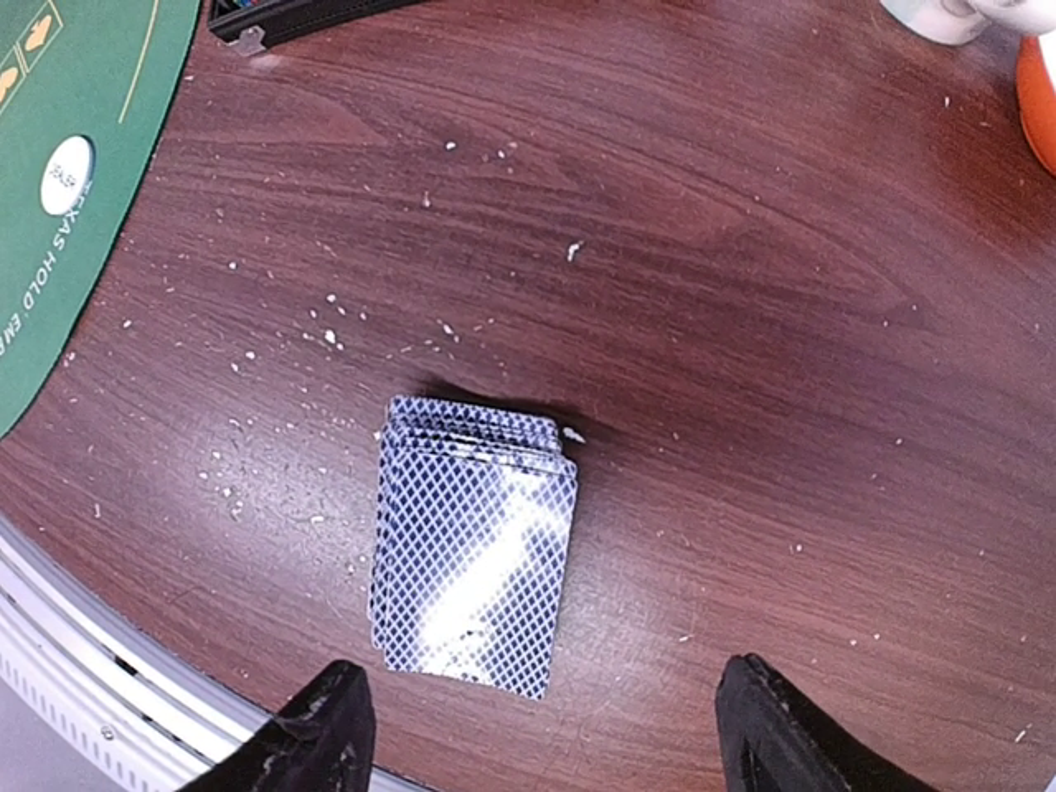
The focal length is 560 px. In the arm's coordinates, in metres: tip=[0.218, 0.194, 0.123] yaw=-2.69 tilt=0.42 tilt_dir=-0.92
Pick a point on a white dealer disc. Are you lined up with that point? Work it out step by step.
White dealer disc: pixel (68, 172)
Spot straight below the gripper: (566, 560)
Gap right in the picture: about -0.277 m
Gap up in the picture: about 0.189 m
Picture right, in the arm's axes = (cos(yaw), sin(yaw)) = (cos(-2.69), sin(-2.69)) = (-0.900, -0.436)
Picture up, in the arm's axes = (-sin(yaw), cos(yaw)) = (0.436, -0.900)
Move = gap right * picture right + gap up * picture up = -0.277 * (-0.900, -0.436) + 0.189 * (0.436, -0.900) = (0.332, -0.049) m
Target = tip + move = (0.218, 0.194) + (0.332, -0.049) = (0.550, 0.145) m
Length of the move = sqrt(0.332^2 + (-0.049)^2) = 0.336 m
Lined up (within 0.02 m)? 0.336 >= 0.02, so no
